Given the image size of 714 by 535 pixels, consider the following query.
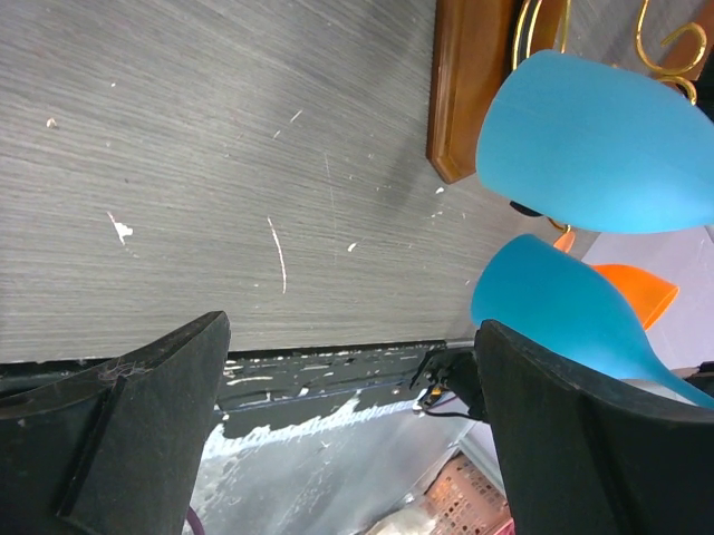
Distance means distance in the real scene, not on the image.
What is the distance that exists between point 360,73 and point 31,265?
230 millimetres

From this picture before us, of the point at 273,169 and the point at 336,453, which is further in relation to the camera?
the point at 336,453

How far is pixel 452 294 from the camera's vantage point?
55.8 centimetres

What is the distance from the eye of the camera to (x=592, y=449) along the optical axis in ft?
0.249

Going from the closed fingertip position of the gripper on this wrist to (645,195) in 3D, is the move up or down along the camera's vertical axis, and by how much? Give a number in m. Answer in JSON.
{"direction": "up", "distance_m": 0.048}

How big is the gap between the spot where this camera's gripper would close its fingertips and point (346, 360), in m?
0.353

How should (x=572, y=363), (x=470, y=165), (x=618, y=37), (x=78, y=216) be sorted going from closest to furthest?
(x=572, y=363), (x=78, y=216), (x=470, y=165), (x=618, y=37)

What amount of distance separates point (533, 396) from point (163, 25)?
23.0 cm

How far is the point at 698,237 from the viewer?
0.735m

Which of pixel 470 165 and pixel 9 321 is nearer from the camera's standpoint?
pixel 9 321

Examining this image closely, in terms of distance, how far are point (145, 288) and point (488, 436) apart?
85.5cm

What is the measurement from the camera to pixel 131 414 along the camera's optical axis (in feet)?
0.276

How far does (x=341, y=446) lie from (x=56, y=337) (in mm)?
430

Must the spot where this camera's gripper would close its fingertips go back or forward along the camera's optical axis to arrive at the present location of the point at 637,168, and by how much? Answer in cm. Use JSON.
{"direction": "forward", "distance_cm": 3.1}

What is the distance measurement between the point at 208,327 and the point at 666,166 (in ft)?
0.614

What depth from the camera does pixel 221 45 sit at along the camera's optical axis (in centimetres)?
23.2

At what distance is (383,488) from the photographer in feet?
2.718

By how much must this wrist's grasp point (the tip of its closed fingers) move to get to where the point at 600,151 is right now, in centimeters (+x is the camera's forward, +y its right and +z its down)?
(3.7, 10.7, -6.8)

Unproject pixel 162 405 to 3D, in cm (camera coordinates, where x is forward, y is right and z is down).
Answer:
(9.8, -4.4, 3.1)

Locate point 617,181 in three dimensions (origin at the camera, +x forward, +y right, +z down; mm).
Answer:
(186, 112, -38)

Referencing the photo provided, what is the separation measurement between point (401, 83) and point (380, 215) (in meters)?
0.114

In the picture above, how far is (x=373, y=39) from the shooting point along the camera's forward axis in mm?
285

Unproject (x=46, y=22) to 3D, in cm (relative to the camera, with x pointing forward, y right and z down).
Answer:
(18.6, -13.4, -10.6)

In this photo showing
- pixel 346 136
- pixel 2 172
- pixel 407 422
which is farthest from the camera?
pixel 407 422

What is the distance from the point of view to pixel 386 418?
0.645 metres

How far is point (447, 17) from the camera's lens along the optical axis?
11.65 inches
